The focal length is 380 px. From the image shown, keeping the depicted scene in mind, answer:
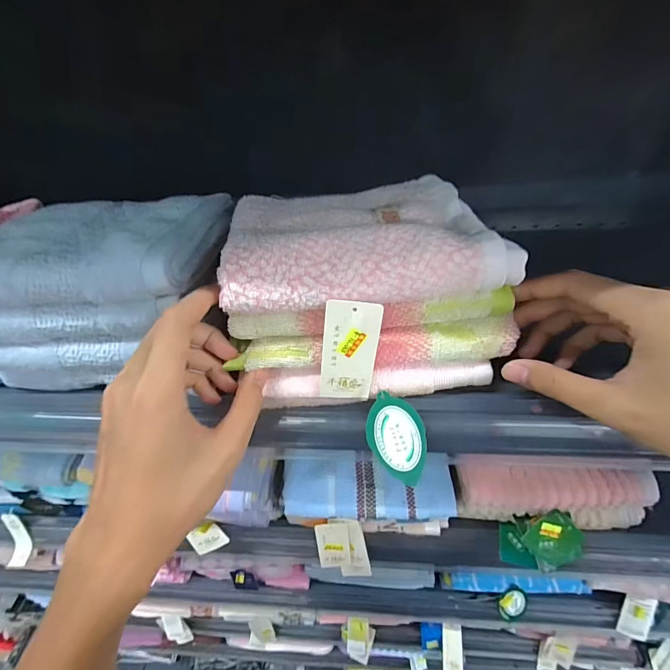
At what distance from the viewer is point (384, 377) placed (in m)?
0.27

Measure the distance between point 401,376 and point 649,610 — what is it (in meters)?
0.59

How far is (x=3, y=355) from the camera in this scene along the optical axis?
0.935 feet

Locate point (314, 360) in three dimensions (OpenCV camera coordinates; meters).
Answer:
(-0.014, 0.018, 0.266)

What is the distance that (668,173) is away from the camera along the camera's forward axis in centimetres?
61.8

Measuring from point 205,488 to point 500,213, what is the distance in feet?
2.88

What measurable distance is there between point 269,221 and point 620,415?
0.26m

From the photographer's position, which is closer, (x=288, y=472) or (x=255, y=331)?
(x=255, y=331)

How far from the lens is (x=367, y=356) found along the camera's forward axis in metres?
0.25

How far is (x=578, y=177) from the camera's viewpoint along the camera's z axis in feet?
2.41

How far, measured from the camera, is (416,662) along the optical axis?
0.92m

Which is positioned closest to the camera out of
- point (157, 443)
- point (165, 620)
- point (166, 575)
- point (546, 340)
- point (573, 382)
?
point (157, 443)

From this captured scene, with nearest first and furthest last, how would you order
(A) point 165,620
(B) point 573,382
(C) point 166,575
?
(B) point 573,382
(C) point 166,575
(A) point 165,620

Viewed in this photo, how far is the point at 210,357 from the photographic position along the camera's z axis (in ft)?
0.90

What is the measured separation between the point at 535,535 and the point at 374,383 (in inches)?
10.48

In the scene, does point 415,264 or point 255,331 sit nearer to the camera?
point 415,264

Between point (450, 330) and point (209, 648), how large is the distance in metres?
1.34

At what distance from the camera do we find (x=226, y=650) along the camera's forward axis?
3.698ft

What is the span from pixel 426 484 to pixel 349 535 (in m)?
0.10

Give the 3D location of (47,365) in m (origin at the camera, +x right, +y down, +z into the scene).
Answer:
(-0.213, 0.023, 0.286)

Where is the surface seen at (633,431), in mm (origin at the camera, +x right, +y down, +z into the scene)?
(160, 52, 207)

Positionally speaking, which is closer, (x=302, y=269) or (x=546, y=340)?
(x=302, y=269)

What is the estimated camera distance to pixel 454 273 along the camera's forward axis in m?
0.23
